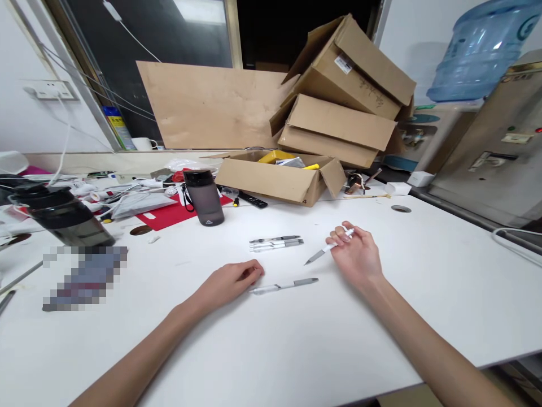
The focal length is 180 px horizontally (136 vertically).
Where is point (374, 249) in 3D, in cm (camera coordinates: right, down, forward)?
(18.2, 10.5, 29.6)

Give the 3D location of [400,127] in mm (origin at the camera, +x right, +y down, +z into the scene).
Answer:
(779, -597, 990)

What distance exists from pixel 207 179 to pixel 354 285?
450mm

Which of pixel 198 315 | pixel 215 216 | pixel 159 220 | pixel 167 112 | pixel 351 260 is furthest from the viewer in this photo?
pixel 167 112

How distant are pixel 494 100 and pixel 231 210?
93.8 centimetres

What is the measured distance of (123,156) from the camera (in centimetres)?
107.6

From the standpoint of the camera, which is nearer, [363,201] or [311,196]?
[311,196]

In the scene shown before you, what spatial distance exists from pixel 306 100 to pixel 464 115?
0.659m

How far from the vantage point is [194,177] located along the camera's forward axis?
0.461 metres

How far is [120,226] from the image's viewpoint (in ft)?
1.944

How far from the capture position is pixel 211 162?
1.096m

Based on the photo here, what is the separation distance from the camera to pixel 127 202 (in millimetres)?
640

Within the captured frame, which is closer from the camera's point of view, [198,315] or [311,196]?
[198,315]

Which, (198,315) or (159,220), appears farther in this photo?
(159,220)

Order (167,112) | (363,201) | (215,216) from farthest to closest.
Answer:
(167,112) > (363,201) > (215,216)

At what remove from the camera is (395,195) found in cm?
73.9

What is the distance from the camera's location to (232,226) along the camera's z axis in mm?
559

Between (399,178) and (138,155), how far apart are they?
1.466m

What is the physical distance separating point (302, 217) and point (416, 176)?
0.643 m

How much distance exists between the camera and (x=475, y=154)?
1.795 ft

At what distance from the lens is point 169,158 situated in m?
1.055

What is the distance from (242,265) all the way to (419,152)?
112.5 centimetres

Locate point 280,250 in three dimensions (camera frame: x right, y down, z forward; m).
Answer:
(0.028, 0.160, 0.464)
